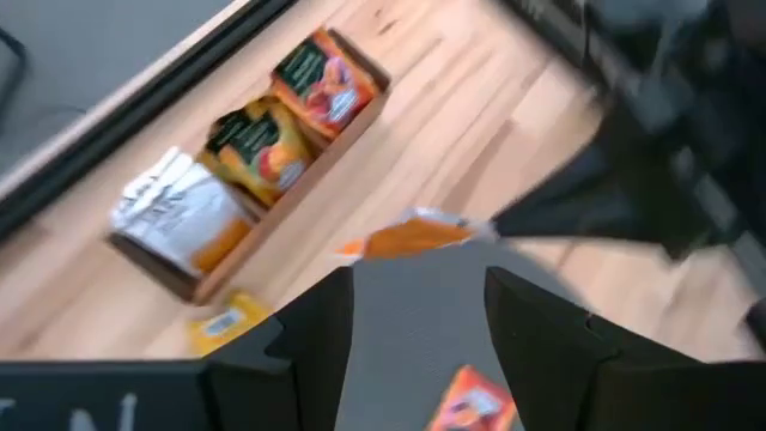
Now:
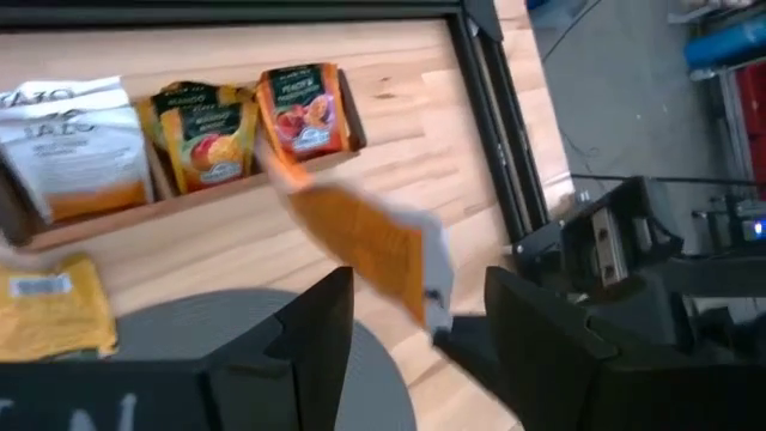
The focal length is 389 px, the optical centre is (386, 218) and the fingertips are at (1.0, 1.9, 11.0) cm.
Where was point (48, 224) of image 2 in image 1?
[200, 278]
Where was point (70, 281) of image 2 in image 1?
[239, 312]
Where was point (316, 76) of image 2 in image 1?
[313, 48]
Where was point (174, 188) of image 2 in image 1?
[262, 206]
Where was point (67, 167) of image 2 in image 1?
[186, 231]
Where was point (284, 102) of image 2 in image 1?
[301, 87]
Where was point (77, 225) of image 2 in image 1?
[216, 269]
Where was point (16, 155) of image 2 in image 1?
[152, 240]
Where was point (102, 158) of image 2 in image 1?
[203, 213]
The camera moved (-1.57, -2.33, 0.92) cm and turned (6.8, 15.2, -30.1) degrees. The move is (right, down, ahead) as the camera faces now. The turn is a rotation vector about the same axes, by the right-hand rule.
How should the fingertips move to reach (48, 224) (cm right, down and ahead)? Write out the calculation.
Match in image 1: (200, 278)
Lens distortion: small
Corrected for the turn = (200, 278) rotated by (-6.8, -15.2, 30.1) degrees = (32, 186)
Shift in y = 186 − 224 = -38 px
Pixels from centre = 186 − 218 = -32 px
Depth = (focal length × move down − pixels from centre × move ahead) / shift = (389 × (-2.33) − (-32) × 0.92) / (-38) = (-906.37 − (-29.44)) / (-38) = -876.93 / (-38) = 23.1 cm
Right of the camera ≈ -20.4 cm
Down from the camera ≈ 0.3 cm
From the fingertips = (right, down, depth) − fingertips = (-20.4, 0.3, 23.1) − (1.0, 1.9, 11.0) = (-21.4, -1.6, 12.1) cm
Would the fingertips close on that exact spot? no
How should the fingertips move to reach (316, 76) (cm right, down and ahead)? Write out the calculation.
Match in image 1: (313, 48)
Lens distortion: small
Corrected for the turn = (313, 48) rotated by (-6.8, -15.2, 30.1) degrees = (297, 51)
Shift in y = 51 − 76 = -25 px
Pixels from centre = 51 − 218 = -167 px
Depth = (focal length × move down − pixels from centre × move ahead) / shift = (389 × (-2.33) − (-167) × 0.92) / (-25) = (-906.37 − (-153.64)) / (-25) = -752.73 / (-25) = 30.1 cm
Right of the camera = (x − centre x) × depth / focal length = (316 − 386) × 30.1 / 389 = -5.4 cm
Down from the camera = (y − centre y) × depth / focal length = (76 − 218) × 30.1 / 389 = -11.0 cm
From the fingertips = (right, down, depth) − fingertips = (-5.4, -11.0, 30.1) − (1.0, 1.9, 11.0) = (-6.4, -12.9, 19.1) cm
Would the fingertips close on that exact spot? no
